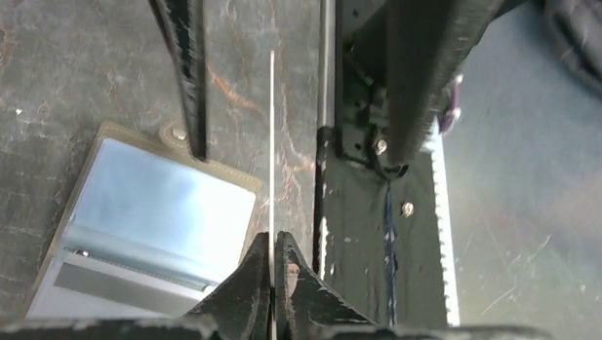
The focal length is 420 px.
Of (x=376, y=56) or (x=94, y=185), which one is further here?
(x=376, y=56)

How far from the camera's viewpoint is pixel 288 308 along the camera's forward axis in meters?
0.081

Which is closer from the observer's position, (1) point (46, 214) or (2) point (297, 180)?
(1) point (46, 214)

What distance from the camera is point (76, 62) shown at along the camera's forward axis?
0.255 metres

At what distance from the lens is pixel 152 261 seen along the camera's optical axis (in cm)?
22.5

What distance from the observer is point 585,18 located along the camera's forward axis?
0.572m

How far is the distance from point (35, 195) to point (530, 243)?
1.358 feet

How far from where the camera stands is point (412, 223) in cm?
34.2

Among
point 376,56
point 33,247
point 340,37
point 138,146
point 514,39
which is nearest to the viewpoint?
point 33,247

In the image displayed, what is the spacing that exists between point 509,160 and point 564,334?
17.2 cm

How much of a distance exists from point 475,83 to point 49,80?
40.4 centimetres

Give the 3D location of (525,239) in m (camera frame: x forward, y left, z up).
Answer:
(0.410, -0.214, -0.067)

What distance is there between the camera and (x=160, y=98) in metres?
0.275

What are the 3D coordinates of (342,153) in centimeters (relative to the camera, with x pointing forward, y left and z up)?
(32.8, -3.2, 1.2)

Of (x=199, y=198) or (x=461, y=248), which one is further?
(x=461, y=248)

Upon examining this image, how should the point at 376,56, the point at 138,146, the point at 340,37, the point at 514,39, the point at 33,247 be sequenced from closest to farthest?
1. the point at 33,247
2. the point at 138,146
3. the point at 376,56
4. the point at 340,37
5. the point at 514,39

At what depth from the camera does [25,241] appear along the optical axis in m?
0.206

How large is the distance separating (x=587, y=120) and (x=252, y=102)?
0.483m

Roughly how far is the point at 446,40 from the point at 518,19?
0.545 m

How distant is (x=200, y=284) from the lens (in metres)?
0.235

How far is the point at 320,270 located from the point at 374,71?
17.0cm

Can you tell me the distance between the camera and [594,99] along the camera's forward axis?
602 millimetres

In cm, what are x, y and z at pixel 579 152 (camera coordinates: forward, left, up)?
(52.5, -33.5, 2.1)
